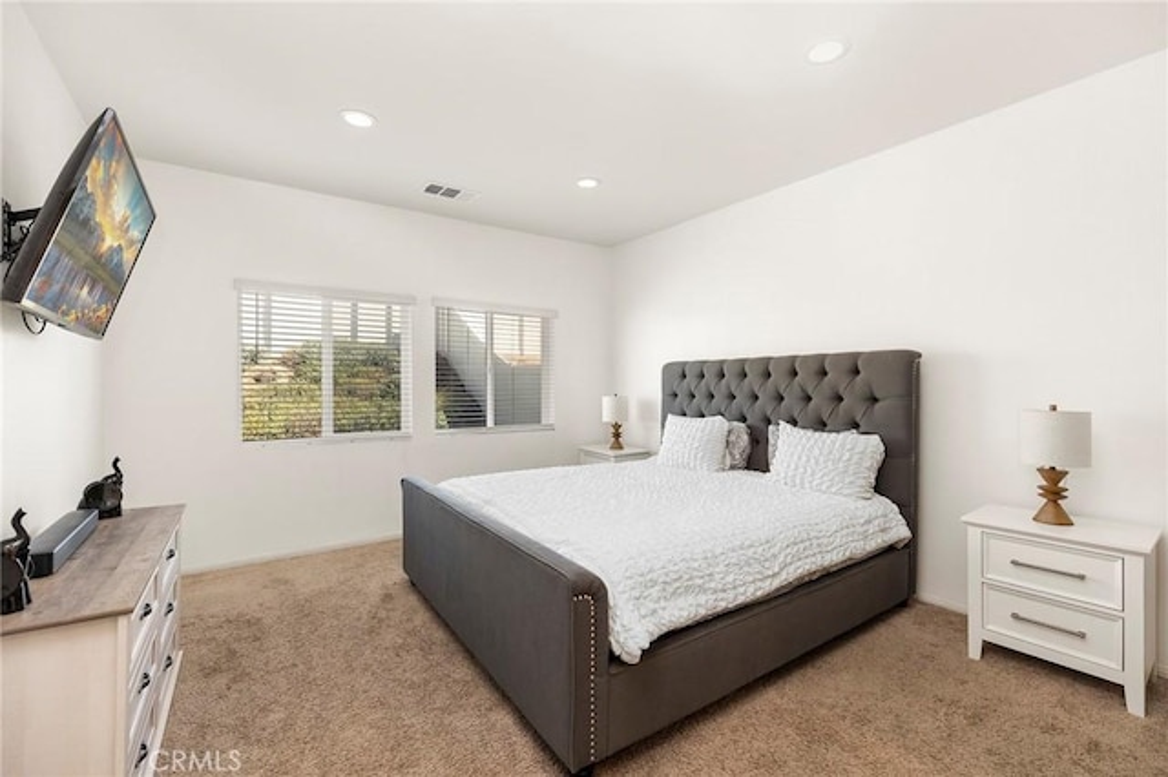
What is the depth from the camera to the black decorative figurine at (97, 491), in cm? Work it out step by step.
Opposite edges: (115, 457), (115, 518)
Real span parallel to the image plane ≈ 25.1 cm
Apparent span = 518 - 457 = 61 px
Focal length ≈ 520 px
Depth = focal length × real span / apparent span = 520 × 25.1 / 61 = 214.0 cm
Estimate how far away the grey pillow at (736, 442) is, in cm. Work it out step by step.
Opposite edges: (740, 421), (736, 469)
Real span parallel to the image plane ≈ 32.9 cm
Apparent span = √((740 - 736)² + (469 - 421)²) = 48 px
Depth = focal length × real span / apparent span = 520 × 32.9 / 48 = 356.4 cm
